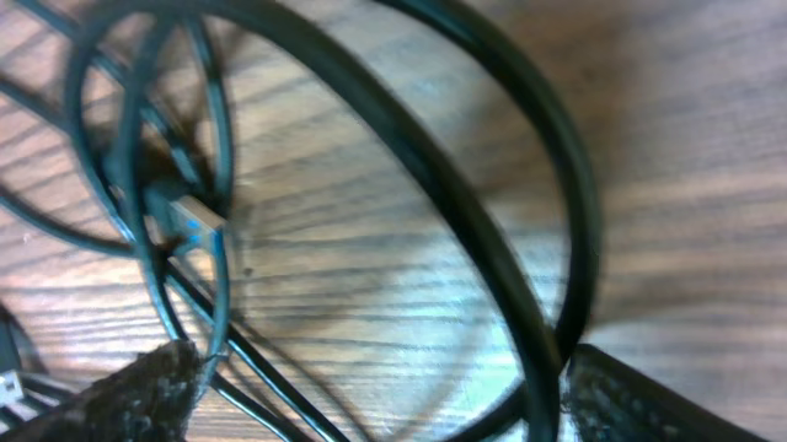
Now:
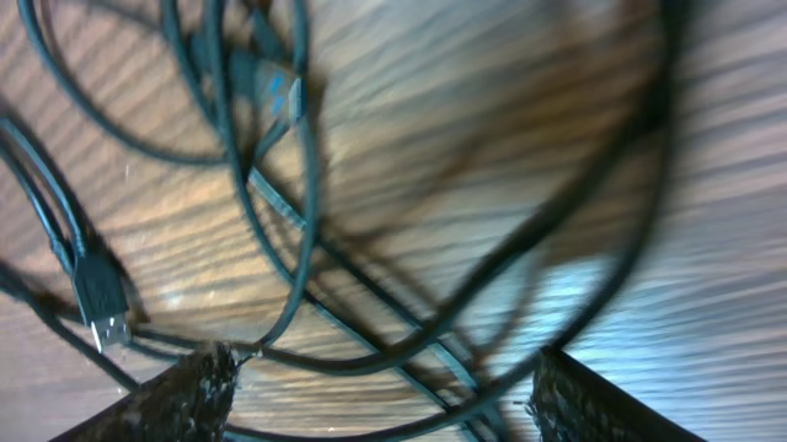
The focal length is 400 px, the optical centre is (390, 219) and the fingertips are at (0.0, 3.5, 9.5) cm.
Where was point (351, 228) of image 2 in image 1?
[264, 332]
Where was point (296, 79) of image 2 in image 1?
[216, 225]
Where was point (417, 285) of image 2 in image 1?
[326, 387]
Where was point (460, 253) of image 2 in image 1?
[371, 369]
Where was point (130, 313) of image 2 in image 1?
[25, 364]
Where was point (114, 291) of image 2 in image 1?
[5, 346]
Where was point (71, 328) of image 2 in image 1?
out of view
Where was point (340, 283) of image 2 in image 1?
[251, 373]
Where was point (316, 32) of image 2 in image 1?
[242, 164]
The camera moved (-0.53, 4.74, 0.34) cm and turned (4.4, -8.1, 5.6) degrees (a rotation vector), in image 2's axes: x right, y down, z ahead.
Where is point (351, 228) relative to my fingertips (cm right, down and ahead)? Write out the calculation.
In image 1: (264, 332)
Lens distortion: small
With the camera's turn undone = (264, 332) rotated by (-4.4, 8.1, -5.6) degrees = (334, 371)
Shift in y = 371 - 228 = 143 px
Pixels from centre = 371 - 219 = 152 px
Depth = (focal length · move down - pixels from centre · move ahead) / shift = (400 · 4.74 - 152 · 0.34) / 143 = (1896 - 51.68) / 143 = 1844.32 / 143 = 12.9 cm
Right of the camera = (x - centre x) · depth / focal length = (351 - 390) · 12.9 / 400 = -1.3 cm
Down from the camera = (y - centre y) · depth / focal length = (228 - 219) · 12.9 / 400 = 0.3 cm
Offset = (right, down, depth) - fingertips = (-1.3, 0.3, 12.9) - (0.0, 3.5, 9.5) = (-1.3, -3.2, 3.4) cm
Between the fingers? no
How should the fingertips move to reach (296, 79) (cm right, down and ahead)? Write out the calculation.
In image 1: (216, 225)
Lens distortion: small
With the camera's turn undone = (216, 225) rotated by (-4.4, 8.1, -5.6) degrees = (282, 268)
Shift in y = 268 - 79 = 189 px
Pixels from centre = 268 - 219 = 49 px
Depth = (focal length · move down - pixels from centre · move ahead) / shift = (400 · 4.74 - 49 · 0.34) / 189 = (1896 - 16.66) / 189 = 1879.34 / 189 = 9.9 cm
Right of the camera = (x - centre x) · depth / focal length = (296 - 390) · 9.9 / 400 = -2.3 cm
Down from the camera = (y - centre y) · depth / focal length = (79 - 219) · 9.9 / 400 = -3.5 cm
Offset = (right, down, depth) - fingertips = (-2.3, -3.5, 9.9) - (0.0, 3.5, 9.5) = (-2.3, -7.0, 0.4) cm
Between the fingers? no
